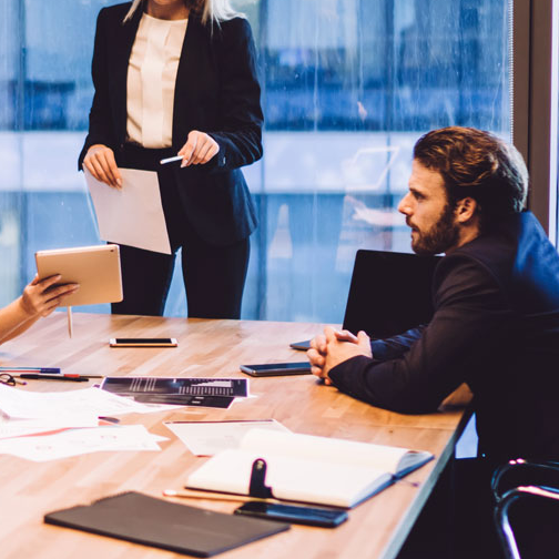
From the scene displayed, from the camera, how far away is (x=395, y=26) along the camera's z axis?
4.11 meters

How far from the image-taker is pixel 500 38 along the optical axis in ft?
13.2

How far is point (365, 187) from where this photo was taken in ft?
13.8

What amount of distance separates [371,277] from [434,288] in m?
0.61

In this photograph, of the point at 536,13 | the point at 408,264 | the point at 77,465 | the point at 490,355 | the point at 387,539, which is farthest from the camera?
the point at 536,13

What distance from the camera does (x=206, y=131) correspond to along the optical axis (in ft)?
12.6

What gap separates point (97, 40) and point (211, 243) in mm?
700

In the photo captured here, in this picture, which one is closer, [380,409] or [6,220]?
[380,409]

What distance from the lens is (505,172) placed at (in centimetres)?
281

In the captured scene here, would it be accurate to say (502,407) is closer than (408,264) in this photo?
Yes

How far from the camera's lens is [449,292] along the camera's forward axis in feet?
8.75

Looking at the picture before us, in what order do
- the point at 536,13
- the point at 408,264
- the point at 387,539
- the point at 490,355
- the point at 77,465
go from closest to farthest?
the point at 387,539, the point at 77,465, the point at 490,355, the point at 408,264, the point at 536,13

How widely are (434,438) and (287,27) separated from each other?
2034mm

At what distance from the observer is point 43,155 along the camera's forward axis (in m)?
4.54

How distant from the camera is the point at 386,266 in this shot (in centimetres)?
334

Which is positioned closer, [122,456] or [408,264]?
[122,456]

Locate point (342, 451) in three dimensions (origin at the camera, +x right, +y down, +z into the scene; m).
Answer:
(0.10, 0.28, 2.24)

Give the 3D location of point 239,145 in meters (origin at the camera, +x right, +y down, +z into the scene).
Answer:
(-0.11, -0.37, 3.78)

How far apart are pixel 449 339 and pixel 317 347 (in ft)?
1.27

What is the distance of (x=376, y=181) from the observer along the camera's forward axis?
4200 mm

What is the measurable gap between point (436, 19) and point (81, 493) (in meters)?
2.41

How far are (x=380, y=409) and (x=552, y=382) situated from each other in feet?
1.12

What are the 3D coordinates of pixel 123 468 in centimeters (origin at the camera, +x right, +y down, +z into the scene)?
(-25, 30, 220)
